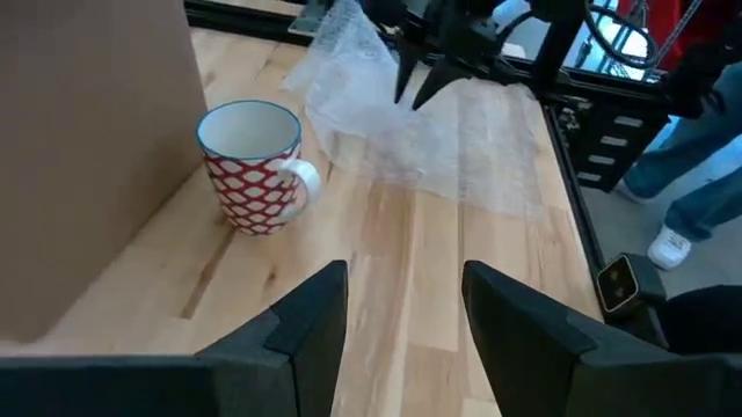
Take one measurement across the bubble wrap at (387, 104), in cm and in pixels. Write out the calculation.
Real span ≈ 38.4 cm
Edge pixels: (302, 61), (537, 180)
Span in pixels = √((537 − 302)² + (180 − 61)²) = 263 px
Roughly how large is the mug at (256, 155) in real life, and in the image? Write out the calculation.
Real span ≈ 11.7 cm
Edge pixels: (236, 102), (283, 225)
Span in pixels = √((283 − 236)² + (225 − 102)²) = 132 px
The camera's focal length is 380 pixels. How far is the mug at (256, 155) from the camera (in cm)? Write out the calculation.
Distance = focal length × real span ÷ span in pixels = 380 × 11.7 ÷ 132 = 33.7 cm
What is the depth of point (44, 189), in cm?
24.2
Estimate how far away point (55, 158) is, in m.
0.244
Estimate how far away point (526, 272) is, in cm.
37.2
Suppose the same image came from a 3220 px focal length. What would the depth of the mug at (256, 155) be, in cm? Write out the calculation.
Distance = focal length × real span ÷ span in pixels = 3220 × 11.7 ÷ 132 = 285.4 cm
